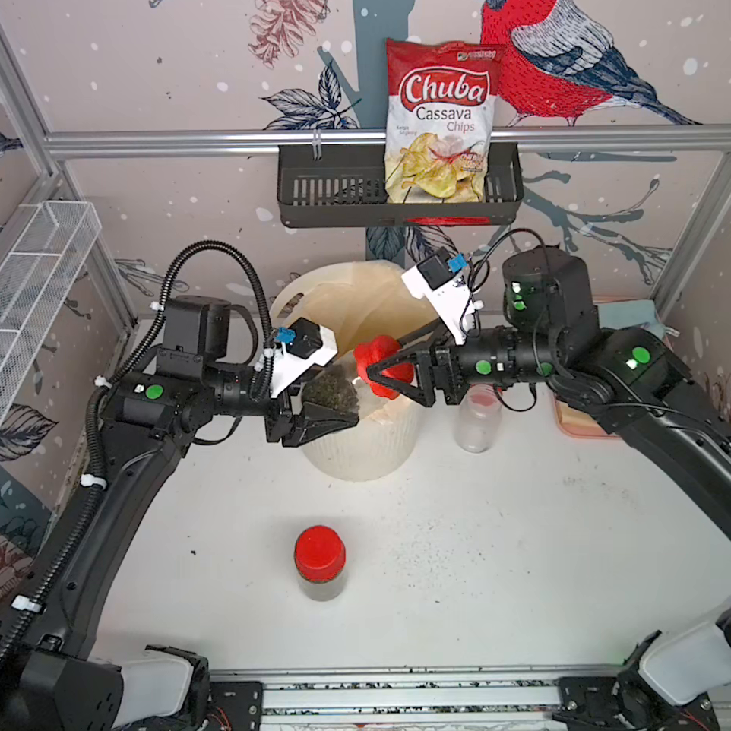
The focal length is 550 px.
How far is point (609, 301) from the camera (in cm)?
123.4
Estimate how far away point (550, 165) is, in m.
1.030
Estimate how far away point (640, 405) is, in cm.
44.0
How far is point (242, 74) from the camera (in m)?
0.900
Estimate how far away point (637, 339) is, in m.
0.477
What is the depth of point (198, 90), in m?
0.922
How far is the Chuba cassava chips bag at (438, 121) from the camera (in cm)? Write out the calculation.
Edges: (384, 121), (492, 121)
Actual size ≈ 17.0 cm
Apparent size = 492 - 384 = 108 px
Distance = focal length · actual size / apparent size = 550 · 17.0 / 108 = 86.6 cm
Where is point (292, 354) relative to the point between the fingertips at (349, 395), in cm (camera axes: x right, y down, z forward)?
-5.5, -4.8, -10.2
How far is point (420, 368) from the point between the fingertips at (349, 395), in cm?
14.9
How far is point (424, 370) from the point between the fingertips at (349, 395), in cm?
15.2
